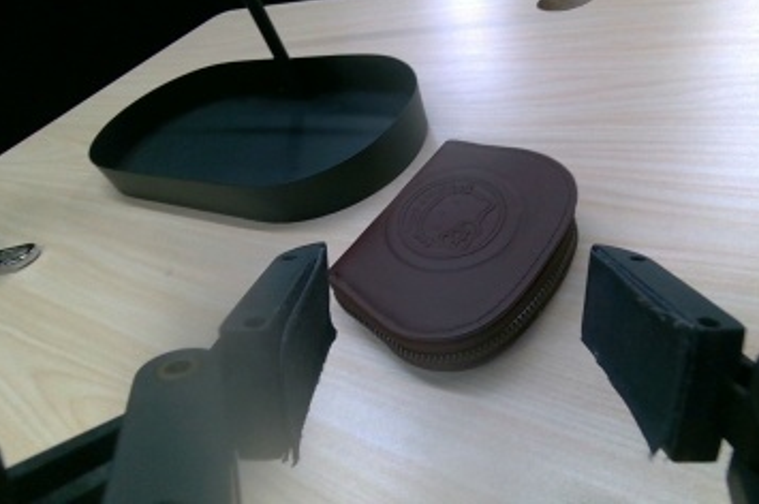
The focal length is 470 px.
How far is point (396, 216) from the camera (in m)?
0.213
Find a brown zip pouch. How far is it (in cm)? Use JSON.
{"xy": [445, 276], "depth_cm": 18.3}
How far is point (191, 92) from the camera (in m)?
0.444
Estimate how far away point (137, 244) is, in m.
0.309
